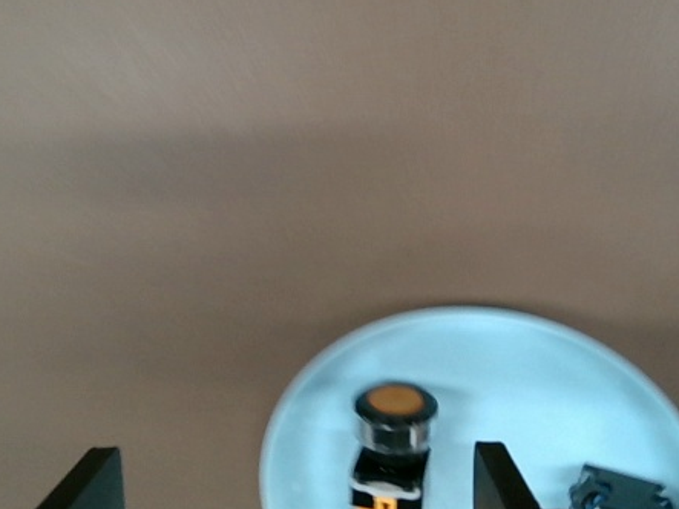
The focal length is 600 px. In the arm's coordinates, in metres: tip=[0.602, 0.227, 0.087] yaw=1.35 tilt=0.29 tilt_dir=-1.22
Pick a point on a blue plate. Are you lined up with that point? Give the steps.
Blue plate: pixel (517, 379)
Where the gripper would land: (363, 340)
Offset right in the image ≈ 0.061 m
Offset up in the image ≈ -0.017 m
Image right, in the arm's axes = (cos(yaw), sin(yaw)) = (cos(1.35), sin(1.35)) = (0.219, 0.976)
Image up, in the arm's axes = (-sin(yaw), cos(yaw)) = (-0.976, 0.219)
Move = offset right × image right + offset up × image up = 0.061 × (0.219, 0.976) + (-0.017) × (-0.976, 0.219) = (0.030, 0.056) m
New position = tip + move = (0.602, 0.227) + (0.030, 0.056) = (0.632, 0.283) m
Distance to move = √(0.030² + 0.056²) = 0.064 m
Lined up (within 0.02 m)? 0.064 ≥ 0.02, so no
